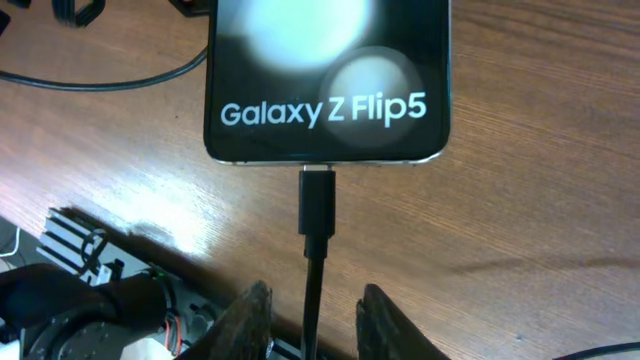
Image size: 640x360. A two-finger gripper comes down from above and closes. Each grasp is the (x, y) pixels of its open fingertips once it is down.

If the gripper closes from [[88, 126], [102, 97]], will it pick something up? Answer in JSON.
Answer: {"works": false, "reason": "misses"}

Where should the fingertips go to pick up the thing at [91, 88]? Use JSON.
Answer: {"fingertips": [[73, 106], [76, 73]]}

